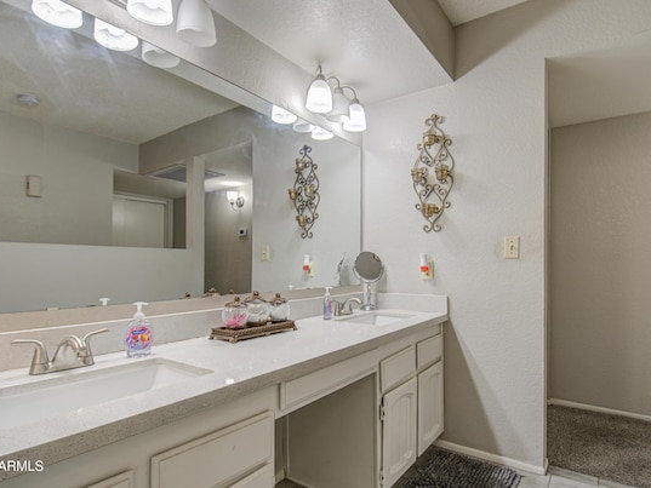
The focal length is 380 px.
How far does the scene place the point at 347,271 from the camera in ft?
8.00

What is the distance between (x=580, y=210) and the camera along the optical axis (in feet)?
8.66

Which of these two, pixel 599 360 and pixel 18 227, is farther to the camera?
pixel 599 360

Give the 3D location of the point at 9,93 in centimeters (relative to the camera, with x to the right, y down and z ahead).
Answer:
(-88, -42, 111)

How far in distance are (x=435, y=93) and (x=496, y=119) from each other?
41 centimetres

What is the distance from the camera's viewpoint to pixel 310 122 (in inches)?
83.9

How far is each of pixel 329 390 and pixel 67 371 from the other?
76cm

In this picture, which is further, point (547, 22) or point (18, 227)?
point (547, 22)

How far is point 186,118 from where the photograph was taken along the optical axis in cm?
157

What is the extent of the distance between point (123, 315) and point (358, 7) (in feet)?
4.83

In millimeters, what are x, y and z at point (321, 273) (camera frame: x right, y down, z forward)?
(-16, 175, 2268)

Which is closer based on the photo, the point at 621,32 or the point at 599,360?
the point at 621,32

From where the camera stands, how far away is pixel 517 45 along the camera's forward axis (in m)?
1.91

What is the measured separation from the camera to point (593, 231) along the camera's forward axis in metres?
2.59

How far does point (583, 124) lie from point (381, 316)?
2079 mm

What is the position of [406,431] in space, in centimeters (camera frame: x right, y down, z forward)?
(38, 86, 171)

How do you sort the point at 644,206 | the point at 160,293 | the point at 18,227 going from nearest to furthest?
the point at 18,227 → the point at 160,293 → the point at 644,206

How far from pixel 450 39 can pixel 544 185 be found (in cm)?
99

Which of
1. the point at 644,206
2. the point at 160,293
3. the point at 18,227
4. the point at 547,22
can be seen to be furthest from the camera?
the point at 644,206

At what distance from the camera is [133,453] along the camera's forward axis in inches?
30.6

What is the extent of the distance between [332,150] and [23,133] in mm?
1534

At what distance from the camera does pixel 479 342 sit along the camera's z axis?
201 cm

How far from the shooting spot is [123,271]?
1344 mm
